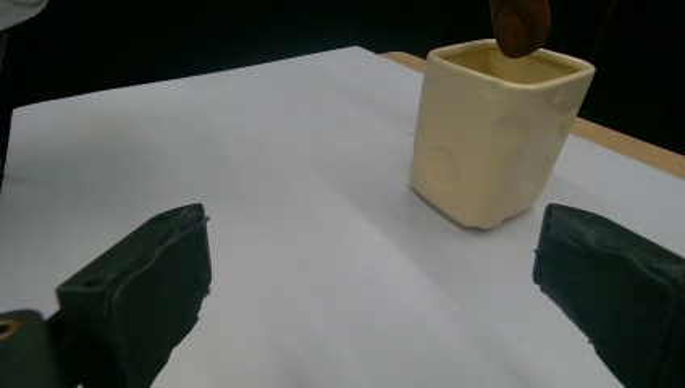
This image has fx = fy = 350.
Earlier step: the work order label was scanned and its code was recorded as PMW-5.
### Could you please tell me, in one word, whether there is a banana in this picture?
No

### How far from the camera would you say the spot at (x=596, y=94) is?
Roughly 1571 millimetres.

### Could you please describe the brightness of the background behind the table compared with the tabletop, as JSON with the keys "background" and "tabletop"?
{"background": "very dark", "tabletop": "bright"}

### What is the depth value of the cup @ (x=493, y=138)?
I'd say 203 millimetres.

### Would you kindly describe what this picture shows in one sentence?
A cream-coloured, squarish ceramic container with round dimples stands on a white surface, with a brown wooden object at its opening and two dark gripper fingers in the foreground.

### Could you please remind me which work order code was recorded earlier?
The code was PMW-5.

